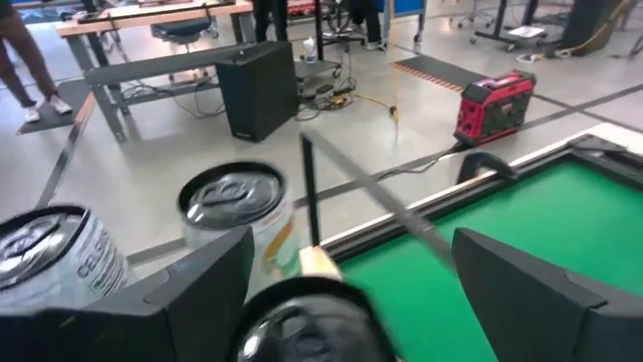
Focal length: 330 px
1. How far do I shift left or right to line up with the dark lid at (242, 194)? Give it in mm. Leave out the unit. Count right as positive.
-50
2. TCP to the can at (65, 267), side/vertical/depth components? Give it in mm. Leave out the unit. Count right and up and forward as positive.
-116, -22, 16
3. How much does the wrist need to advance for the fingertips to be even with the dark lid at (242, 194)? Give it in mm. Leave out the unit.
51
